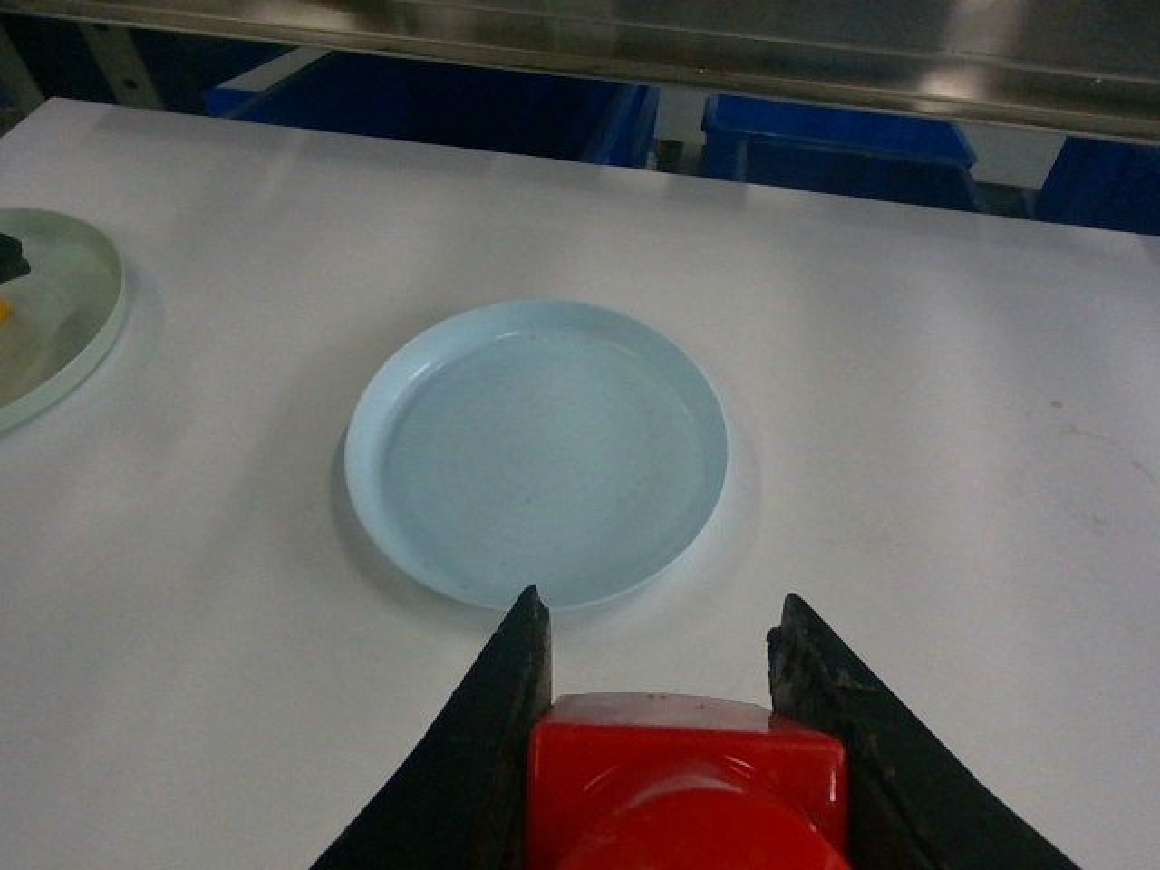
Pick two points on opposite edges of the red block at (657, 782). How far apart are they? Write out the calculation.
True size ≈ 3.2 cm
Edge pixels: (530, 782), (845, 782)
Size in the image = 845 - 530 = 315 px
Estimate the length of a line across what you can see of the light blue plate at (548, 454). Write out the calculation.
True size ≈ 18.1 cm
Edge pixels: (347, 454), (725, 454)
Size in the image = 725 - 347 = 378 px
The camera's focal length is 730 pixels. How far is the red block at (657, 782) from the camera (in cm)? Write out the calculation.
Depth = focal length * true size / size in the image = 730 * 3.2 / 315 = 7.4 cm
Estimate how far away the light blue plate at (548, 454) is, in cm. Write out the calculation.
Depth = focal length * true size / size in the image = 730 * 18.1 / 378 = 35.0 cm
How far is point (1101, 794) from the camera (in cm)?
28.3
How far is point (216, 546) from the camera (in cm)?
33.3
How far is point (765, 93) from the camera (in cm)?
43.4
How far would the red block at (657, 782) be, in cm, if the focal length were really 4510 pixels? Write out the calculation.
Depth = focal length * true size / size in the image = 4510 * 3.2 / 315 = 45.8 cm
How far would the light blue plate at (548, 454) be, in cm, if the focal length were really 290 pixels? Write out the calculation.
Depth = focal length * true size / size in the image = 290 * 18.1 / 378 = 13.9 cm
